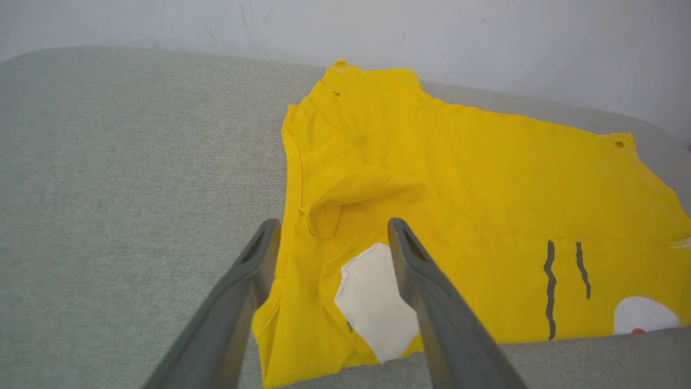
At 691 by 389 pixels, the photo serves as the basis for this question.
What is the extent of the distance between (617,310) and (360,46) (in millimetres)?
485

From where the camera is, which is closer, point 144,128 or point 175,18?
point 144,128

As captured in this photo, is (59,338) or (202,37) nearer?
(59,338)

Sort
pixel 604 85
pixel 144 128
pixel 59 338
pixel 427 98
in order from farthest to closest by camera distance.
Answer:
pixel 604 85 > pixel 427 98 > pixel 144 128 > pixel 59 338

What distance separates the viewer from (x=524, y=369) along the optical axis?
0.177m

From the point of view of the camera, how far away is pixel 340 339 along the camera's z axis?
15.6 cm

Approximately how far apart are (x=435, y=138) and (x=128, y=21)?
1.710 ft

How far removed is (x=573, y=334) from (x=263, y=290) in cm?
23.6

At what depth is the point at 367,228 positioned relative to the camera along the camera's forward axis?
20.2 centimetres

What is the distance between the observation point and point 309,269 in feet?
0.573

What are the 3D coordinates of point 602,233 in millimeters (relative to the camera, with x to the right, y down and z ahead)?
(252, 45, 248)

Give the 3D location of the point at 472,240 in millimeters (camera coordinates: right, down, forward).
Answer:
(104, 43, 215)

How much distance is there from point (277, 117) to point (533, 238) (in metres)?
0.265

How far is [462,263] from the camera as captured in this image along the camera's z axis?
202 millimetres

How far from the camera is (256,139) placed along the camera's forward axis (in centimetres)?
24.9

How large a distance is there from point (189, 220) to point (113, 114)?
0.154 metres

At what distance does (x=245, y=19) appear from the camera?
1.395 feet

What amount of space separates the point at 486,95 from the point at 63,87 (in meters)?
0.523

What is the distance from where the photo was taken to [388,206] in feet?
0.693

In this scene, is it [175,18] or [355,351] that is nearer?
[355,351]

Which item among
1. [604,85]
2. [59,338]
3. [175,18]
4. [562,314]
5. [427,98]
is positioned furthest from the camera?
[604,85]

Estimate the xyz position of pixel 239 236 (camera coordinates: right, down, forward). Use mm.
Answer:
(-75, 35, 190)

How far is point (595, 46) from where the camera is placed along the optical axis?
1.592ft
